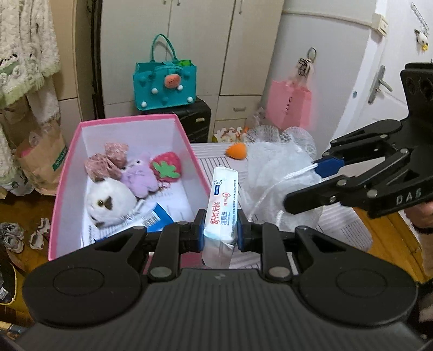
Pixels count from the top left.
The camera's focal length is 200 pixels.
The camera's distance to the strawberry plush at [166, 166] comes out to 37.4 cm.
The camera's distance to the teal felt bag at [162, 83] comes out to 83.6 cm.
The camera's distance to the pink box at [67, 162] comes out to 24.4 cm.
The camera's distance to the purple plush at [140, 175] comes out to 34.0 cm.
